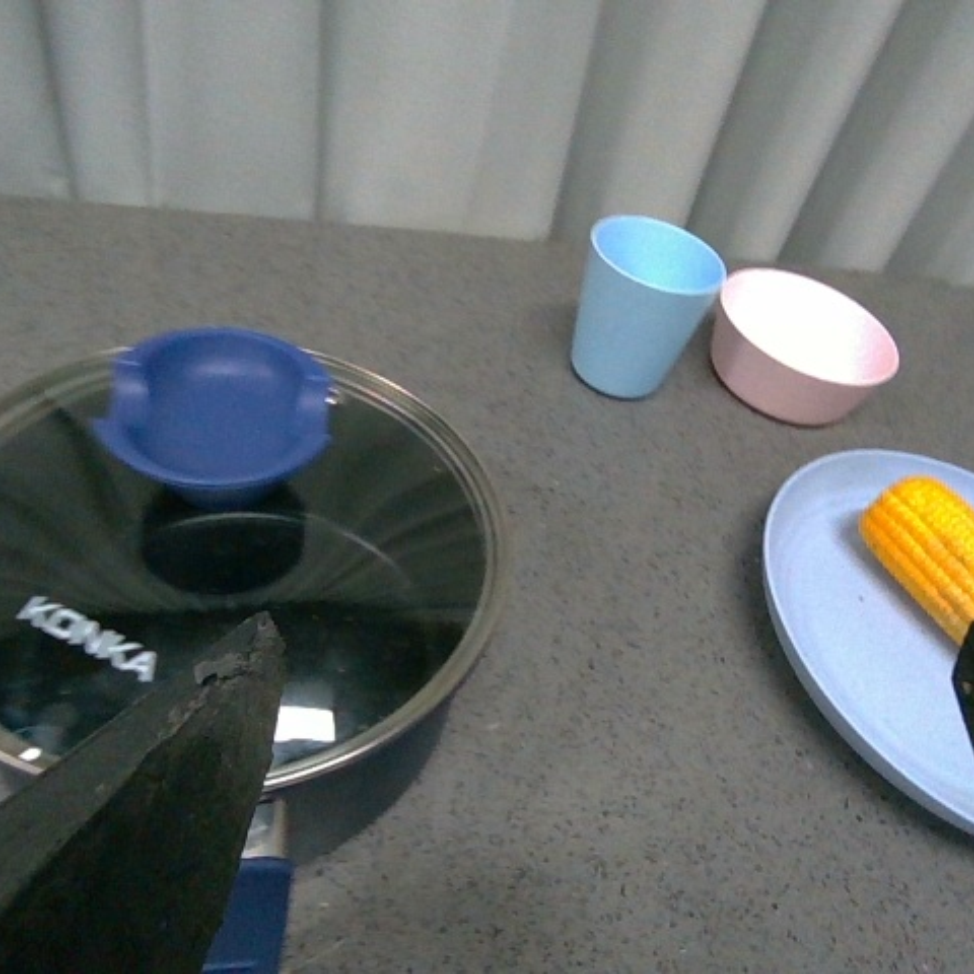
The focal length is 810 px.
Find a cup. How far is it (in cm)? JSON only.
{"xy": [628, 333], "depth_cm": 44.3}
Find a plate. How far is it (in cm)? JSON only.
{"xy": [867, 650], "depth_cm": 37.8}
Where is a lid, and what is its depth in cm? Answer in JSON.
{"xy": [155, 569], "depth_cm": 22.2}
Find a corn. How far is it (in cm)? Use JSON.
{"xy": [920, 528], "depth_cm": 38.0}
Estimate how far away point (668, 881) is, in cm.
28.7
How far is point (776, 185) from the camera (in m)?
0.623
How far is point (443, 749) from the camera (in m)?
0.301
